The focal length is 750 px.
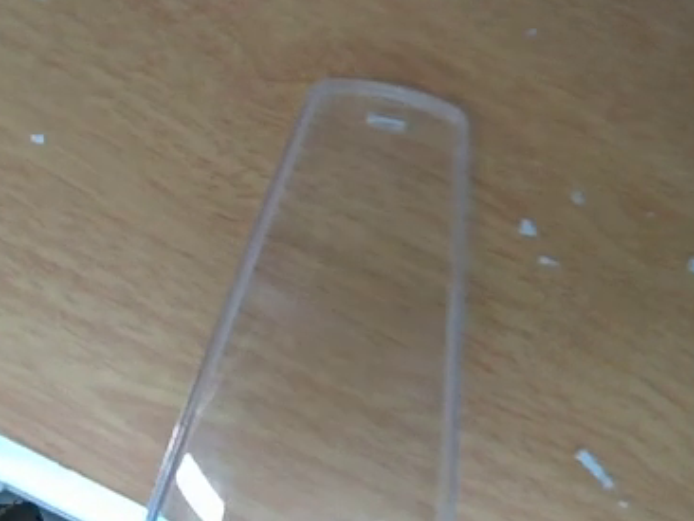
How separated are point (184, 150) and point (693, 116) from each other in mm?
122

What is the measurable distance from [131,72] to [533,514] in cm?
14.2

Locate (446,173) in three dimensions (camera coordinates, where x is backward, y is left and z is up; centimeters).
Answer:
(-17.7, -2.4, 2.1)

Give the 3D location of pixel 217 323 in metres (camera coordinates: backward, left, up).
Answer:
(-0.178, 0.030, -0.015)

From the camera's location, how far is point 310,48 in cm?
17.7

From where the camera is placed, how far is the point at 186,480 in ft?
0.58

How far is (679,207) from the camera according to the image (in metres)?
0.18

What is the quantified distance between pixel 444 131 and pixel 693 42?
6.4 centimetres

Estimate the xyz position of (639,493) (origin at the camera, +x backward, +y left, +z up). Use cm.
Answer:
(-17.8, -7.2, -5.7)

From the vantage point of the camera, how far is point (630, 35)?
0.18m

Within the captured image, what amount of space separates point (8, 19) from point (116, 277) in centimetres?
6.5

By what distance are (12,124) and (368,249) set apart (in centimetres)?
8.8

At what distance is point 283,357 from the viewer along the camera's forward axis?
0.18m

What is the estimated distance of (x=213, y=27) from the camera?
0.580 ft

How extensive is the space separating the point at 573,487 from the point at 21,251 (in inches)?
5.65

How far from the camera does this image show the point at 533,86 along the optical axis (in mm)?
177

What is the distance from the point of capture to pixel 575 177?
177mm

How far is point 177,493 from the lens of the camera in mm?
178
